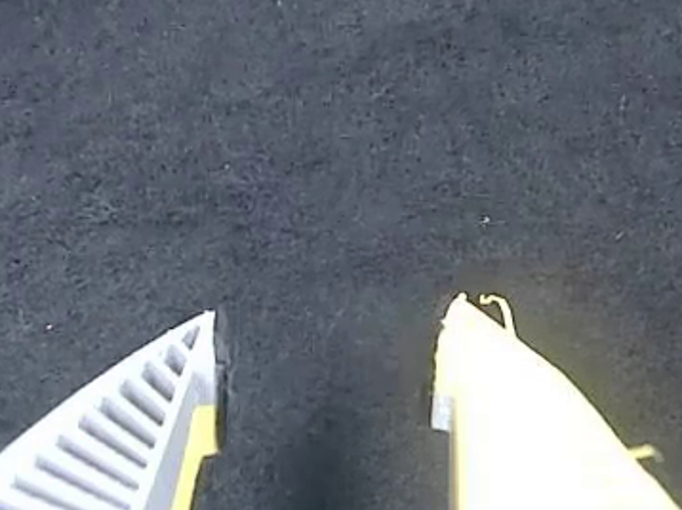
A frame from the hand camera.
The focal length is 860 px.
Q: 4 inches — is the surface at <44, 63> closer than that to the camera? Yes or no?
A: no
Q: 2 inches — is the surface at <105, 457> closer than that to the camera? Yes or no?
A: no
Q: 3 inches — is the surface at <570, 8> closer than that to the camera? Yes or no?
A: no
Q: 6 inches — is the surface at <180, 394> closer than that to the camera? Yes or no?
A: yes
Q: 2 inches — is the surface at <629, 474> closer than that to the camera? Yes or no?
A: no
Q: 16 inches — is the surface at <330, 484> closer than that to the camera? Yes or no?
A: yes
